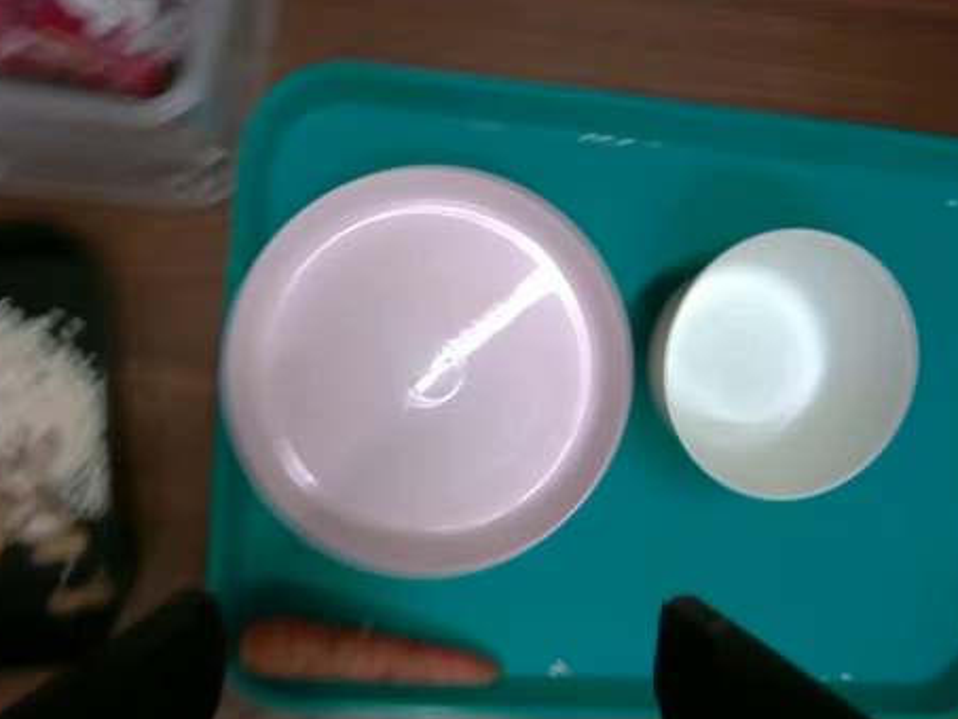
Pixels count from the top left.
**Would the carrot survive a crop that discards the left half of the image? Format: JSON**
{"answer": "no"}

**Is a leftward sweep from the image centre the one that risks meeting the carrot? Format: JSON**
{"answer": "yes"}

